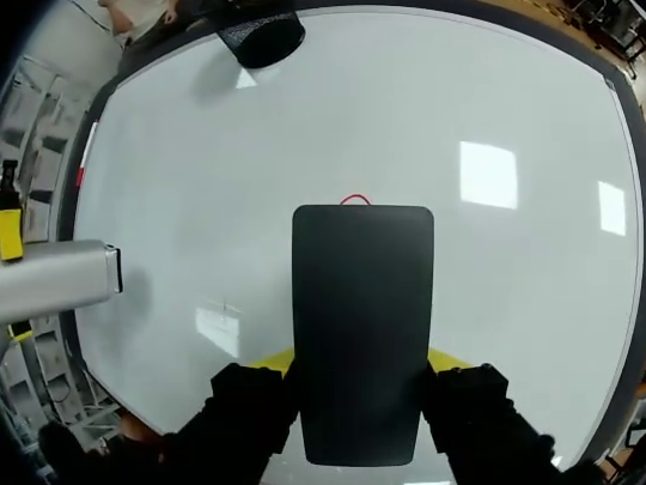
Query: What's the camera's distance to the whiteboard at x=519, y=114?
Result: approximately 15.5 cm
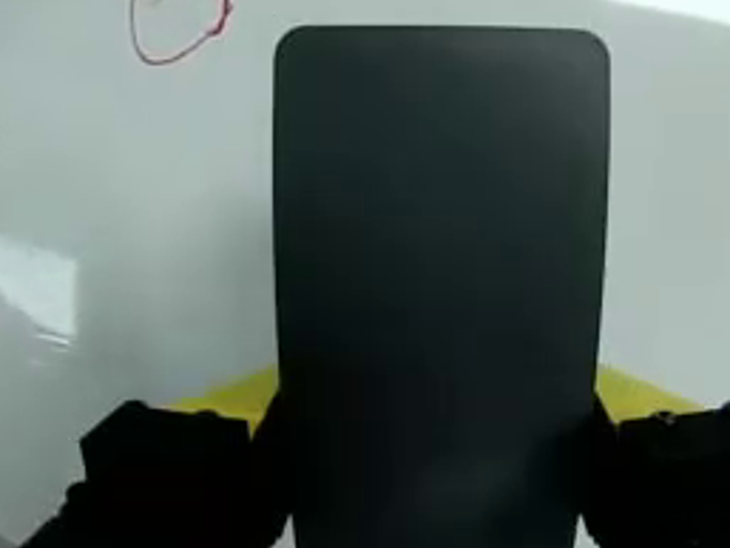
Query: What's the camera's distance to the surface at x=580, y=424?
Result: approximately 9.1 cm
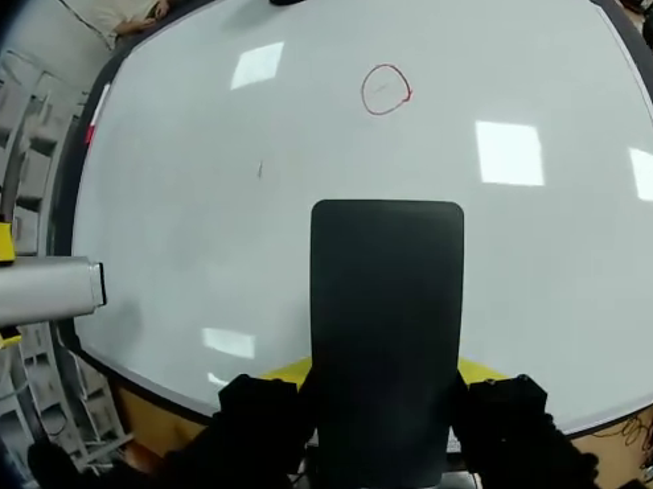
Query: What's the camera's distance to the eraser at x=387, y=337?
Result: approximately 8.2 cm
